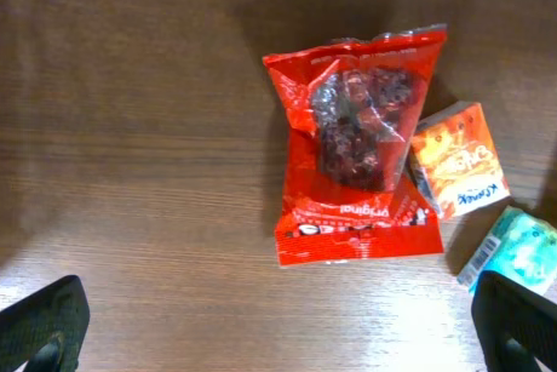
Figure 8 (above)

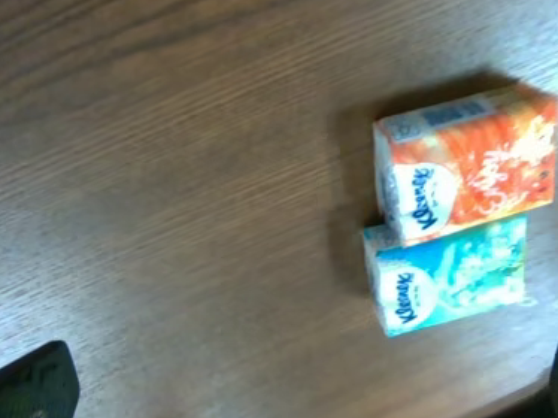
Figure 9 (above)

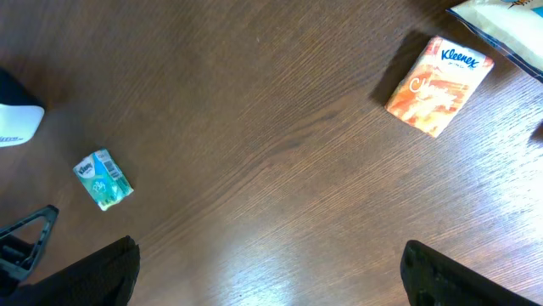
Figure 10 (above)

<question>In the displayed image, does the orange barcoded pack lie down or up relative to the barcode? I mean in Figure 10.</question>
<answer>up</answer>
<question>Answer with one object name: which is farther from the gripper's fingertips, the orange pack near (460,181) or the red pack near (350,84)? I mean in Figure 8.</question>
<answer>the orange pack</answer>
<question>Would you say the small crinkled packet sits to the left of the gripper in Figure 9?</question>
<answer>no</answer>
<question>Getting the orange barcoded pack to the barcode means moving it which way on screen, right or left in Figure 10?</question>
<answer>left</answer>
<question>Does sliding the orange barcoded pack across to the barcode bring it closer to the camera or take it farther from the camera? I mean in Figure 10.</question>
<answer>farther</answer>
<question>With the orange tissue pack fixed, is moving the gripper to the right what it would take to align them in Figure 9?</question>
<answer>yes</answer>
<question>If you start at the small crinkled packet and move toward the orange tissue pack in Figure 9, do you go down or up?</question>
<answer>up</answer>
